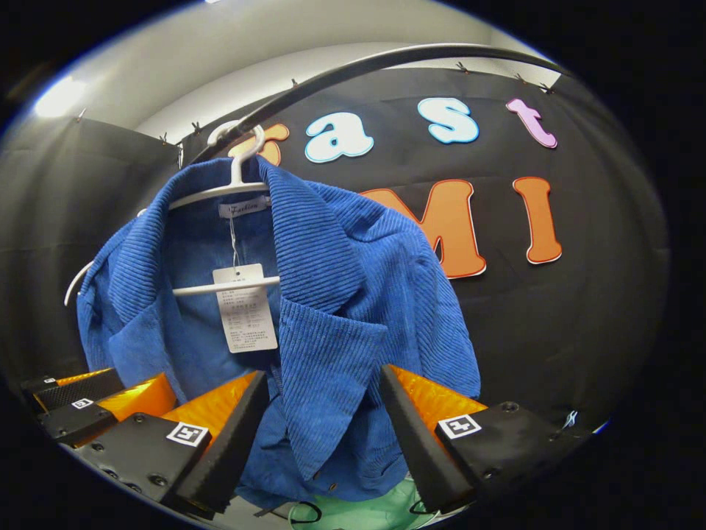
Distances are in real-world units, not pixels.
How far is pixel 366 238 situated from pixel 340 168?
577mm

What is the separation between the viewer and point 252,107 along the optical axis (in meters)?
0.758

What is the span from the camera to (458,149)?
2.046ft

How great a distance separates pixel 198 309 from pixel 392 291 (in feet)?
0.574

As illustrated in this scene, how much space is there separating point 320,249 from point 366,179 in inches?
22.88

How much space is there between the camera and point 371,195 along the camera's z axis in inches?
26.57

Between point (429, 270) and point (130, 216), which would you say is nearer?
point (429, 270)

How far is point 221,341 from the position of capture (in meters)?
0.188

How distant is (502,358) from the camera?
601 mm

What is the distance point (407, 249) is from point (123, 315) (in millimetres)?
247

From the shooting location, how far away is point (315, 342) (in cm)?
16.8

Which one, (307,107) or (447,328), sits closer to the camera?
(447,328)

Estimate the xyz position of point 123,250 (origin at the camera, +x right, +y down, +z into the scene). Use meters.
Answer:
(-0.179, -0.015, 0.120)

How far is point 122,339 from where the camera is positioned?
0.106 meters

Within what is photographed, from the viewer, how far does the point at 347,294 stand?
0.181 meters

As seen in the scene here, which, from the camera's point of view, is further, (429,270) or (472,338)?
(472,338)

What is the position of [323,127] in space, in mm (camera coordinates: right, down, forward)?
(-84, -554, 707)

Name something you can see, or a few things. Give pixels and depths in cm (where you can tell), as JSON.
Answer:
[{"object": "white hanger", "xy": [234, 184]}, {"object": "green hamper", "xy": [358, 515]}, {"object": "blue corduroy jacket", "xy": [329, 295], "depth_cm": 17.4}, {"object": "black rail", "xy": [358, 63]}, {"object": "paper tag", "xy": [245, 317], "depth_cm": 19.3}]
